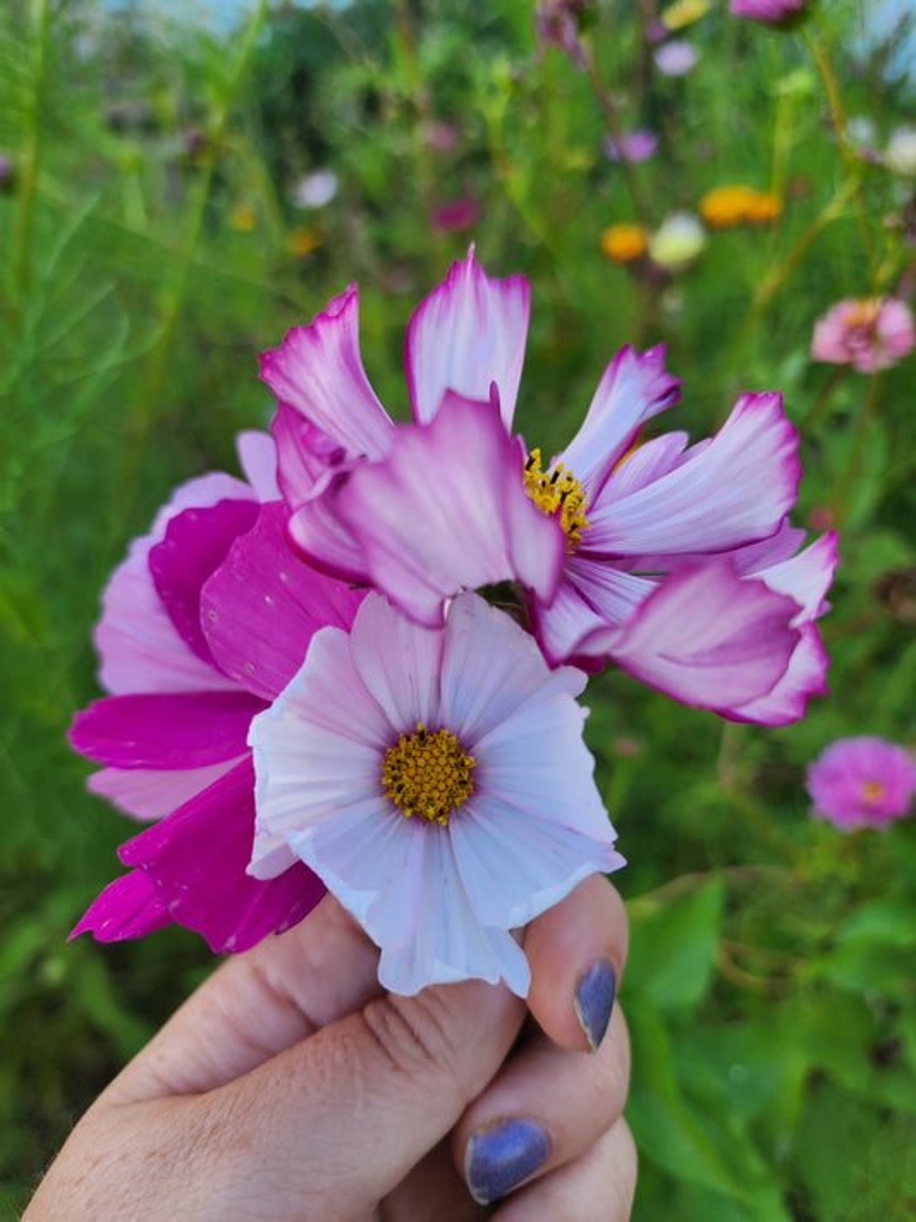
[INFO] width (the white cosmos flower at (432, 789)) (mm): 58
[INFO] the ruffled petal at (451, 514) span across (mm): 31
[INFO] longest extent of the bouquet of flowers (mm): 140
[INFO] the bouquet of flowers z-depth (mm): 214
